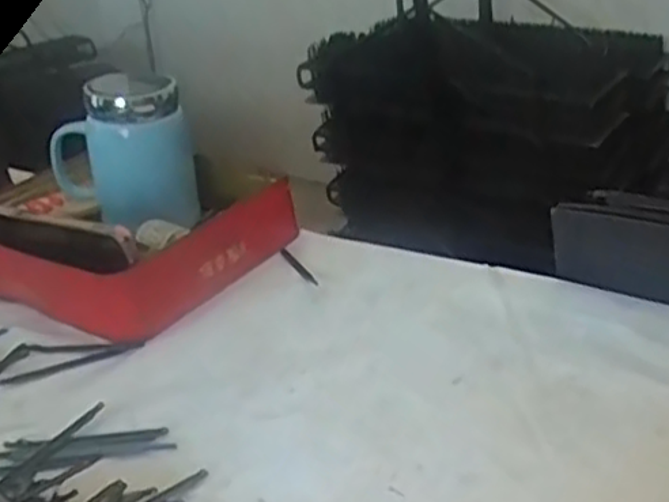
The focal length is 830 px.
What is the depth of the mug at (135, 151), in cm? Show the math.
Opposite edges: (132, 73), (132, 230)
Physical size ≈ 13.9 cm
Apparent size = 230 - 73 = 157 px
Depth = focal length * physical size / apparent size = 830 * 13.9 / 157 = 73.5 cm
